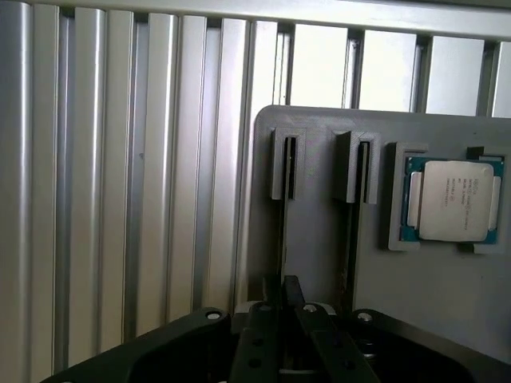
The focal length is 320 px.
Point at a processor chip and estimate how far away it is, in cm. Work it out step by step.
Location: (457, 187)
Edge pixels: (452, 241), (459, 161)
Apparent span = √((459 − 452)² + (241 − 161)²) = 80 px
True span ≈ 4.2 cm
Distance = focal length × true span ÷ apparent span = 320 × 4.2 ÷ 80 = 16.8 cm
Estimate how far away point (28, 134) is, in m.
0.176
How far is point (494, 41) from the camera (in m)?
0.180
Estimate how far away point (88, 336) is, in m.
0.183
